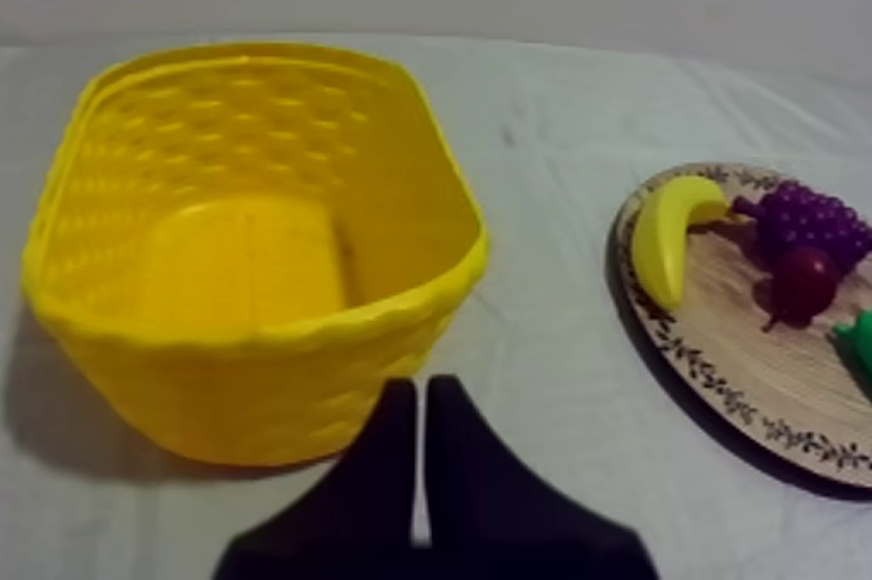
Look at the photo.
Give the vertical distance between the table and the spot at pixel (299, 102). It's 0.073 metres up.
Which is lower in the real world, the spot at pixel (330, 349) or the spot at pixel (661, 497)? It's the spot at pixel (661, 497).
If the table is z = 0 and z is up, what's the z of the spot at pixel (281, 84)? It's 0.085 metres up.
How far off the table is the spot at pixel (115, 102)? It's 0.095 metres up.
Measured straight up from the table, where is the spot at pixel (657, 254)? It's 0.038 metres up.
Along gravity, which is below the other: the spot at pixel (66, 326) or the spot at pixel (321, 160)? The spot at pixel (321, 160) is lower.
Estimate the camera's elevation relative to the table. The camera is at 0.284 metres.
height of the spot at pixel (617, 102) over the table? Its height is 0.000 metres.
